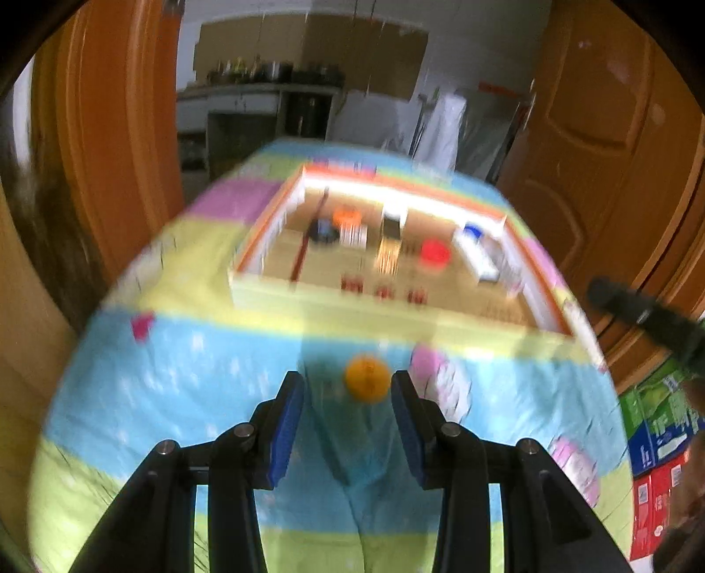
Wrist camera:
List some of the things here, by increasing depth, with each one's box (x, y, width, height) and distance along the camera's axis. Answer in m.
1. orange ball: [345, 355, 46, 48]; 0.162 m
2. dark blue round object: [308, 219, 32, 25]; 0.236 m
3. red bottle cap: [420, 239, 31, 29]; 0.254 m

